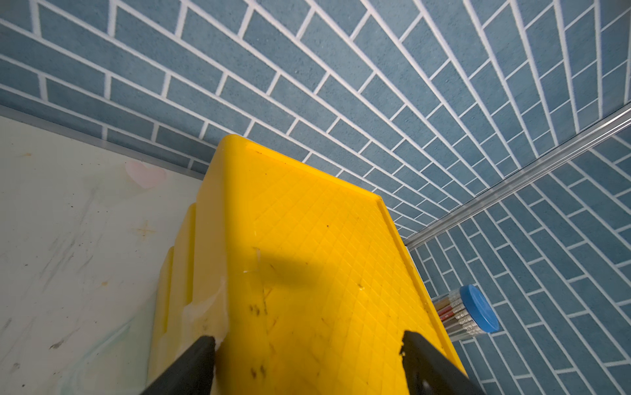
How far forward, along the gripper's axis, is the yellow plastic drawer near (290, 276) from the tips of the jaws? (Unit: inches) Roughly 1.2 inches.
How far ahead of your fingertips is the blue cap near (478, 307), counting only the way the gripper faces? (Unit: inches) Approximately 6.8 inches.
Is the blue cap near (478, 307) right of the gripper or left of it? Confirmed: right.
